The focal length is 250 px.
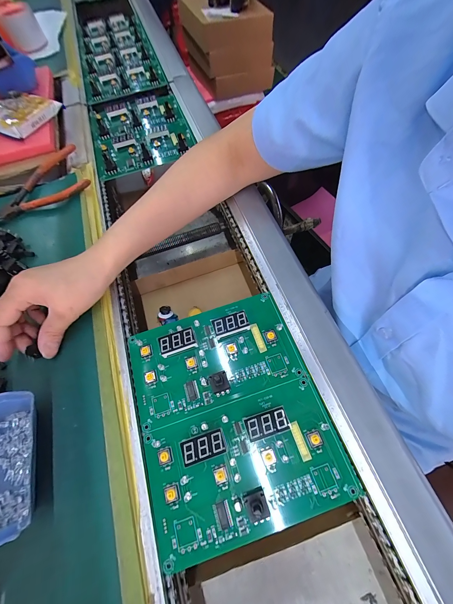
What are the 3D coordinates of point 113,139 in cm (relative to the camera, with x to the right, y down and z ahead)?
(-19.7, -28.2, 43.2)

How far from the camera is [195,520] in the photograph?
0.666ft

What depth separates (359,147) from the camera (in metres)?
0.194

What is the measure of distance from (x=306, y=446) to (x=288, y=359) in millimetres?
78

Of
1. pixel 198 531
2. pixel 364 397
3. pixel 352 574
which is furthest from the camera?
pixel 352 574

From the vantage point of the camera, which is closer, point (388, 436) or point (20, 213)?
point (388, 436)

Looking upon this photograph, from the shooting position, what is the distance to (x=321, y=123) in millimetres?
220

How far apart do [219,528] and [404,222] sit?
290mm

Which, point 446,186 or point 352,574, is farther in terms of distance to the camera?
point 352,574

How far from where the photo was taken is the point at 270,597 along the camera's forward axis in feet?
0.827

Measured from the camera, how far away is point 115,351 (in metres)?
0.263

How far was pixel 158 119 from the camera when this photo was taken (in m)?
0.463

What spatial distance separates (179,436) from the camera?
0.231m

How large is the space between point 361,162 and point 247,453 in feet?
0.861

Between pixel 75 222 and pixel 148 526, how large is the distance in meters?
0.407

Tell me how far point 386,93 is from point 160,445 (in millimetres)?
332

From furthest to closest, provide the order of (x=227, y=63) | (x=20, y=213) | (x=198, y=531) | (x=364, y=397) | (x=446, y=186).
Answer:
(x=227, y=63) > (x=20, y=213) > (x=364, y=397) > (x=198, y=531) > (x=446, y=186)

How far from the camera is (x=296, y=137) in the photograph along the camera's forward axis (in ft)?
0.791

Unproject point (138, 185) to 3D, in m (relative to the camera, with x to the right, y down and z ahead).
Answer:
(-0.186, -0.244, 0.520)

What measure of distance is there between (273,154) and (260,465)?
30.4cm

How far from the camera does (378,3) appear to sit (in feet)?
0.562

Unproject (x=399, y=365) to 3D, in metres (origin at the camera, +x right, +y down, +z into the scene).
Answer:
(0.159, 0.058, 0.228)

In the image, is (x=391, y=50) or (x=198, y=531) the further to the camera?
(x=198, y=531)
